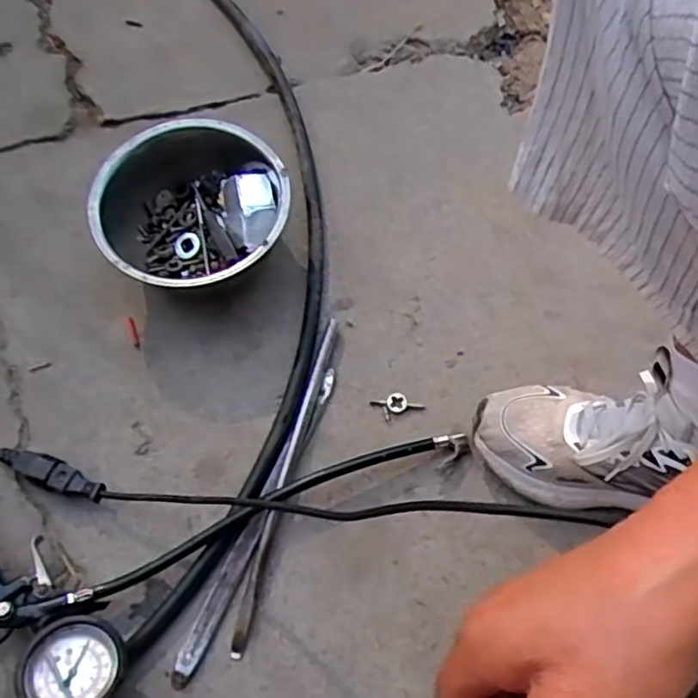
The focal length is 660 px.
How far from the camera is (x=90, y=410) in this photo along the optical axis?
614mm

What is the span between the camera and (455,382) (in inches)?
24.62

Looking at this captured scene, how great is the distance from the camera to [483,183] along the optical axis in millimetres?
705

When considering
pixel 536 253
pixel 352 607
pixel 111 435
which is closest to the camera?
pixel 352 607

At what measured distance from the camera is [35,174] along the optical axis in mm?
717

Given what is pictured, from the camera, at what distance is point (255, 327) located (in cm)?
64.4

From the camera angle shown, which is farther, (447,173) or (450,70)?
(450,70)

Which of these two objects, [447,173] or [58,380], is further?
[447,173]

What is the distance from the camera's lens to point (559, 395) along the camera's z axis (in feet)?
1.883

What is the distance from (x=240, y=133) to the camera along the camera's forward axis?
24.78 inches

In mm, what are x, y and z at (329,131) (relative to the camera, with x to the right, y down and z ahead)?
(-21, -242, 732)

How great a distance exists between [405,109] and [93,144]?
34.9 centimetres

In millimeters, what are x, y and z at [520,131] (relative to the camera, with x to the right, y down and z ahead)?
(192, -243, 740)

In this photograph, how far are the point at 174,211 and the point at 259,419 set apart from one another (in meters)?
0.232

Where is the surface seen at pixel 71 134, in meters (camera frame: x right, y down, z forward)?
(-0.305, -0.236, 0.726)

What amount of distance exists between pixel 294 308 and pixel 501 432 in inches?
9.28

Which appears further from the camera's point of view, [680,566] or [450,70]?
[450,70]

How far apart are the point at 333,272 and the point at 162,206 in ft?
0.612

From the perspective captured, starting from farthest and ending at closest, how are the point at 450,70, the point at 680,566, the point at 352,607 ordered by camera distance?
the point at 450,70 → the point at 352,607 → the point at 680,566

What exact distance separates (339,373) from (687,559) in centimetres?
43.5

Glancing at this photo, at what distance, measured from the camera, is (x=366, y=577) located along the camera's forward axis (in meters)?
0.556

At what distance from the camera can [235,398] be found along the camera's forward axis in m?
0.622

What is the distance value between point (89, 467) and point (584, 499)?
43.0 centimetres
